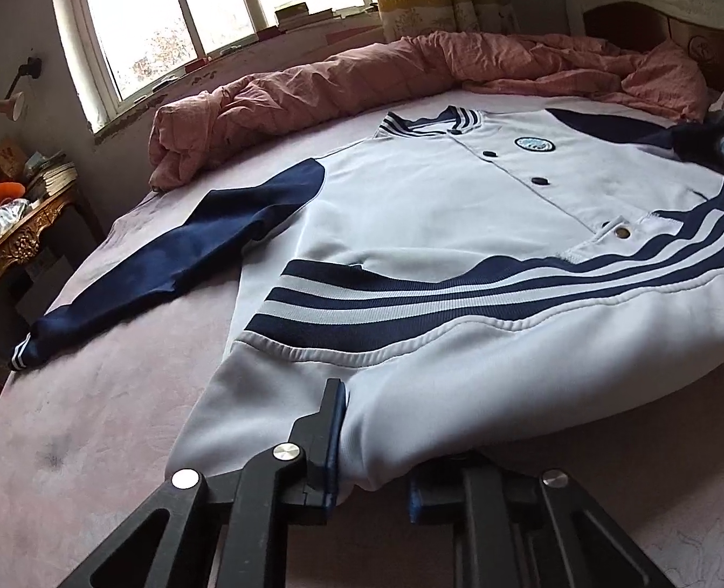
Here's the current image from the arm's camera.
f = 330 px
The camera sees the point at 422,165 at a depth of 38.6 cm.
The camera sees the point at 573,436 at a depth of 11.1 cm.
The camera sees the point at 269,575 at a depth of 3.9 cm.
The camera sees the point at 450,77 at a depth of 82.6 cm.
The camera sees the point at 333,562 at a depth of 9.7 cm.
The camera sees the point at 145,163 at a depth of 102.5 cm.
